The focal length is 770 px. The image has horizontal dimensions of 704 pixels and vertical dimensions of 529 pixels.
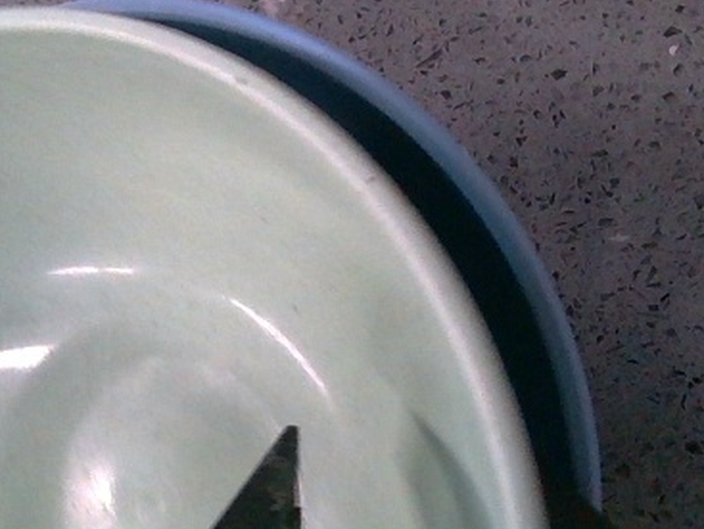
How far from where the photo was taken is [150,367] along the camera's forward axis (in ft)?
0.451

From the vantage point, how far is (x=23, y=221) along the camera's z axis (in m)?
0.127

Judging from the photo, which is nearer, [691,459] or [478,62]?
[691,459]

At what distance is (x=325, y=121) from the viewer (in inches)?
2.95

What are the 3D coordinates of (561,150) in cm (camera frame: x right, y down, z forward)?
(4.6, -2.5, 17.0)

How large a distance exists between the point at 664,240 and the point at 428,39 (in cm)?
7.3

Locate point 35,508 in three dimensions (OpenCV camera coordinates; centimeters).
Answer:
(-5.9, 4.5, 13.8)

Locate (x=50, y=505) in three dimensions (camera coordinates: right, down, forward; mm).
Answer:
(-56, 45, 138)

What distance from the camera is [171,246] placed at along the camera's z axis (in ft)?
0.416

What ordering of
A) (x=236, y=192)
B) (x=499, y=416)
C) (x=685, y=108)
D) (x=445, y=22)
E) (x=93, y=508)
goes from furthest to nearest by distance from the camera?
(x=445, y=22), (x=685, y=108), (x=93, y=508), (x=236, y=192), (x=499, y=416)

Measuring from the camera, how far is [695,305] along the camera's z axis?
0.508 ft

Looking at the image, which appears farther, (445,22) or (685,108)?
(445,22)

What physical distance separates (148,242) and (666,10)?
0.125 metres

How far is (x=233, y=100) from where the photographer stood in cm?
8.0

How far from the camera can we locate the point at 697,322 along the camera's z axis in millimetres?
154

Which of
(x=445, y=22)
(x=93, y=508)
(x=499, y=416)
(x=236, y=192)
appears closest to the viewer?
(x=499, y=416)

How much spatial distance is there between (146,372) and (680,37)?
133 mm

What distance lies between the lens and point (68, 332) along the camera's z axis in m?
0.138

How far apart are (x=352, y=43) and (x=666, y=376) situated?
4.22 inches

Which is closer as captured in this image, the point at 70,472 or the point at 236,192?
the point at 236,192

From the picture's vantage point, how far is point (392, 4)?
19.2 centimetres
